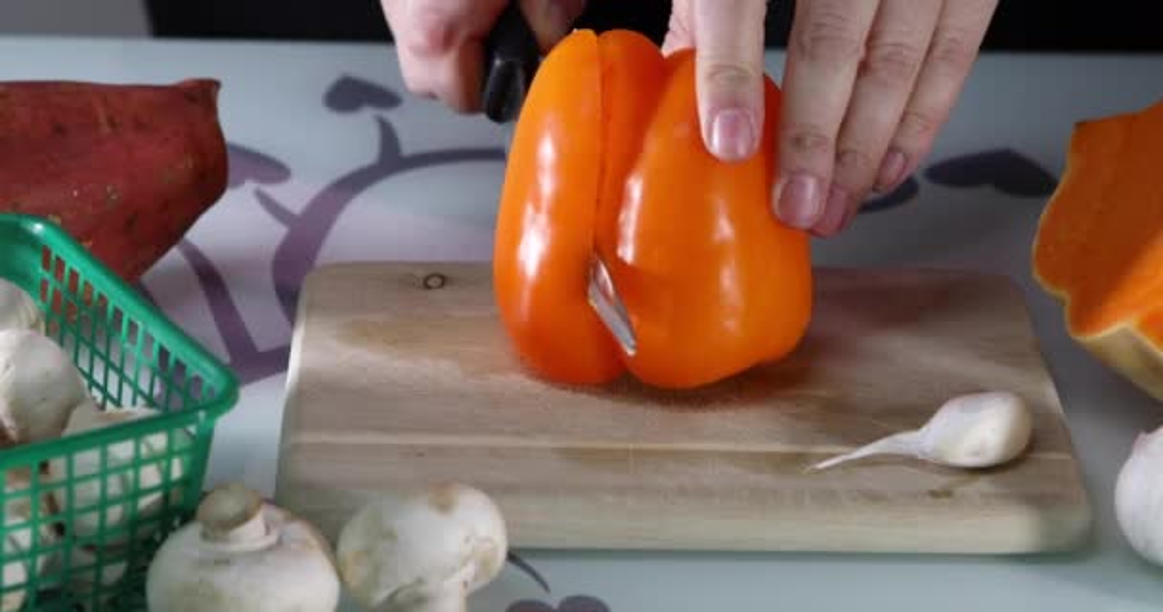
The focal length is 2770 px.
The longest side of the garlic clove at (959, 435) is approximately 0.062 m.
In reality, the orange bell pepper at (639, 226) is 0.087 m wide.
As far as I can tell, the garlic clove at (959, 435) is 0.758 m from the camera.
The mushroom stem at (232, 517) is approximately 0.017 m in width.
Relative to the camera, the white mushroom at (119, 473) sits at a depth of 0.670 m.
A gripper closing on the garlic clove at (959, 435) needs an opening of about 0.019 m.
